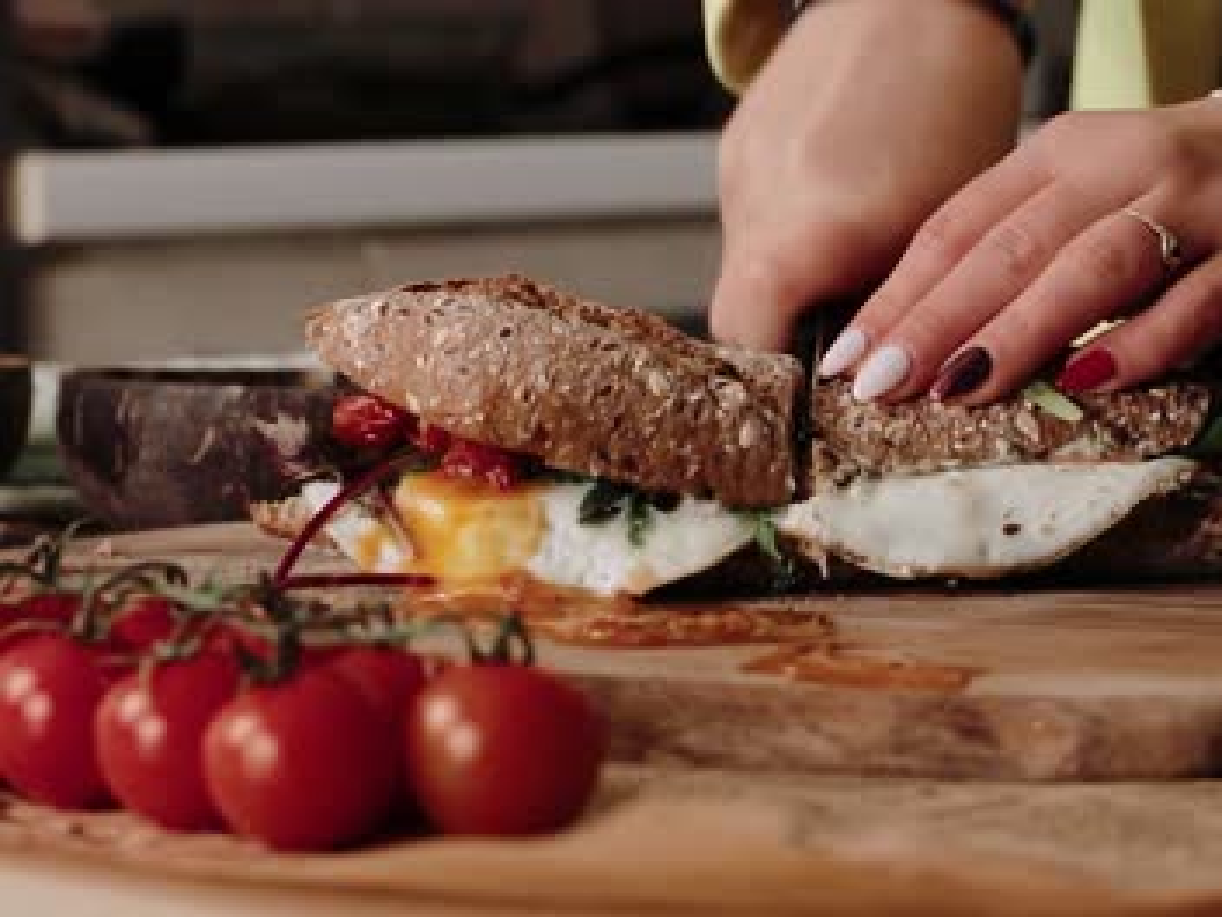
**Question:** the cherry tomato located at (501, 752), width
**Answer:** For the cherry tomato located at (501, 752), the width is 0.04 meters.

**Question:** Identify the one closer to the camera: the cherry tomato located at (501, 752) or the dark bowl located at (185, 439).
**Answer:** Of the dark bowl located at (185, 439) and the cherry tomato located at (501, 752), the one nearer the lens is the cherry tomato.

